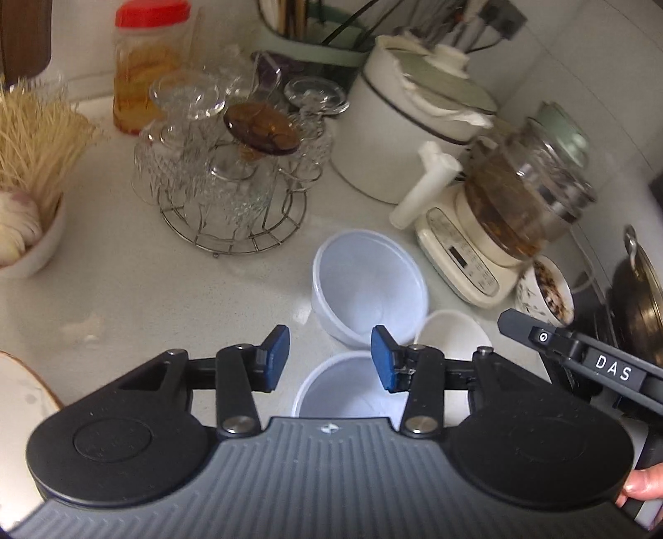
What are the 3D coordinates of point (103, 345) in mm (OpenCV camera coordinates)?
(-188, 69, 199)

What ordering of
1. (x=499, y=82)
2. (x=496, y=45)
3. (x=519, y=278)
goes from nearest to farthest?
(x=519, y=278)
(x=496, y=45)
(x=499, y=82)

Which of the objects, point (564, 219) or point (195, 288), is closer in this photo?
point (195, 288)

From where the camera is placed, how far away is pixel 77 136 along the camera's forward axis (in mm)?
178

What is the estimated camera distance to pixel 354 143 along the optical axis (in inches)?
14.41

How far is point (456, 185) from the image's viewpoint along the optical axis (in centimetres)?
46.8

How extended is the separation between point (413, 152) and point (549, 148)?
0.560ft

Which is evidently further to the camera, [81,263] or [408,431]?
[81,263]

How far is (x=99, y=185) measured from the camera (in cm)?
26.4

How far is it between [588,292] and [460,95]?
63.8cm

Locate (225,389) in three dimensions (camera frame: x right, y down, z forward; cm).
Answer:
(-2.8, 3.4, 7.4)

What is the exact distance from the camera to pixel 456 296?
1.253ft

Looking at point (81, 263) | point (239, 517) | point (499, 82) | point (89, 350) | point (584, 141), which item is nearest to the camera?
point (239, 517)

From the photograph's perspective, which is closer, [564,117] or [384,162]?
[384,162]

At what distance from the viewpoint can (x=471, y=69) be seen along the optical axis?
0.612 meters

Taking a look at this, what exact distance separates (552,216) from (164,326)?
441 mm

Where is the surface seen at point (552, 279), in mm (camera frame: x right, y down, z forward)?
(385, 32, 443)

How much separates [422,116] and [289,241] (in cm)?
19.6

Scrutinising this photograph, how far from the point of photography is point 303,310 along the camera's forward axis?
0.958 ft

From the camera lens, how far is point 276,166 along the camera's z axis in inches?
9.67

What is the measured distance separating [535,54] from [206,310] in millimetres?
1030

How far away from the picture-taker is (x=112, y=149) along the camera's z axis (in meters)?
0.293

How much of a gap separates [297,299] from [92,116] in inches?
15.08
